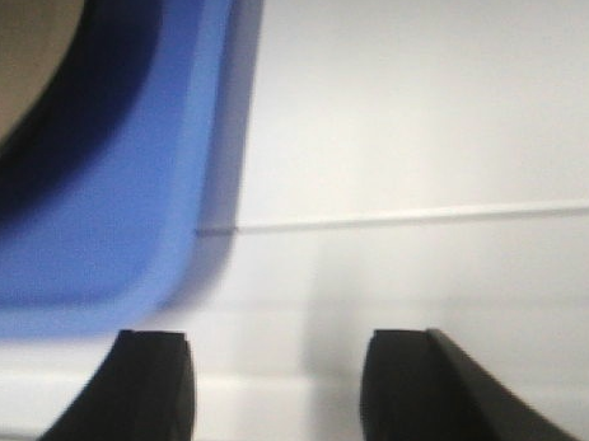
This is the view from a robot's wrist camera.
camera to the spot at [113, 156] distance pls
28.6cm

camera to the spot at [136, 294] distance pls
22.7cm

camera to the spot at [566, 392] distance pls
20.3cm

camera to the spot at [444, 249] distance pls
23.3cm

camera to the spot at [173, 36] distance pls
31.1cm

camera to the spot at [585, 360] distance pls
20.5cm

